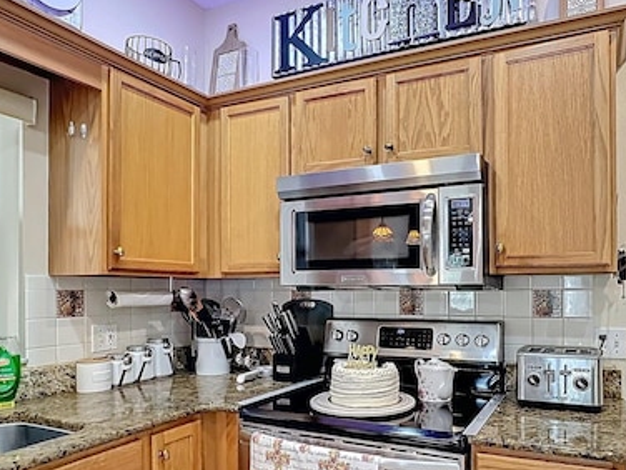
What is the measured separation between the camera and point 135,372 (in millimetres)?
2175

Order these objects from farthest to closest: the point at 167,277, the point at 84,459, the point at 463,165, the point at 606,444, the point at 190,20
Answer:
the point at 190,20 > the point at 167,277 > the point at 463,165 > the point at 84,459 > the point at 606,444

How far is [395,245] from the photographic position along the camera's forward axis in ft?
5.87

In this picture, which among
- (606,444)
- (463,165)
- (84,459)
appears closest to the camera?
(606,444)

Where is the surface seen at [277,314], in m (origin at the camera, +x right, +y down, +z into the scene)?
(-0.15, 0.36, 2.22)

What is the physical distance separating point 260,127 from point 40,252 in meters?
1.02

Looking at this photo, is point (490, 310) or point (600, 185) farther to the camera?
point (490, 310)

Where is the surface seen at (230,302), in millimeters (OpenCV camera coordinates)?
(-422, 367, 2657)

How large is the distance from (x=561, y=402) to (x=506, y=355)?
39cm

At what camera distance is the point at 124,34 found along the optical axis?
2528 millimetres

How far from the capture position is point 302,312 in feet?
7.12

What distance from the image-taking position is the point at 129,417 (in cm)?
161

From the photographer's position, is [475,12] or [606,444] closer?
[606,444]

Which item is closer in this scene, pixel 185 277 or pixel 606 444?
pixel 606 444

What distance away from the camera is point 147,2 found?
264 cm

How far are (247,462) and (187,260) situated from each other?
976mm

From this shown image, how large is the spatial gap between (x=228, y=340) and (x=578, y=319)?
157 cm

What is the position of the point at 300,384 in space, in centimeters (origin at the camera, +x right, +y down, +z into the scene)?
(-5, 64, 206)

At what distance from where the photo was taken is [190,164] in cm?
237

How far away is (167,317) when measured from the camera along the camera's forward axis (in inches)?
101

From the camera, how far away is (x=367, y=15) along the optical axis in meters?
2.30

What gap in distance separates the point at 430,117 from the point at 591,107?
559mm

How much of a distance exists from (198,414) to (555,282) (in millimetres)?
1434
